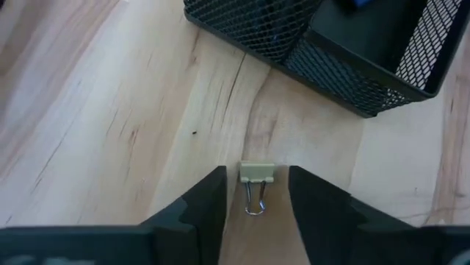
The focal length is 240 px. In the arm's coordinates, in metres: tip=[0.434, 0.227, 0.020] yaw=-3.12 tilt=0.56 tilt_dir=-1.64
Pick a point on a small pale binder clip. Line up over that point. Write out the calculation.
Small pale binder clip: pixel (256, 177)
Spot straight below the gripper: (258, 176)
Gap right in the picture: about -0.001 m
Gap up in the picture: about 0.000 m
Picture right, in the arm's axes = (cos(yaw), sin(yaw)) = (cos(-3.12), sin(-3.12)) = (-1.000, -0.022)
Picture up, in the arm's axes = (-sin(yaw), cos(yaw)) = (0.022, -1.000)
Move = gap right * picture right + gap up * picture up = -0.001 * (-1.000, -0.022) + 0.000 * (0.022, -1.000) = (0.001, 0.000) m
Goal = tip + move = (0.434, 0.227) + (0.001, 0.000) = (0.435, 0.227) m
Distance to move = sqrt(0.001^2 + 0.000^2) = 0.001 m
Already lined up (within 0.02 m)? 0.001 < 0.02, so yes
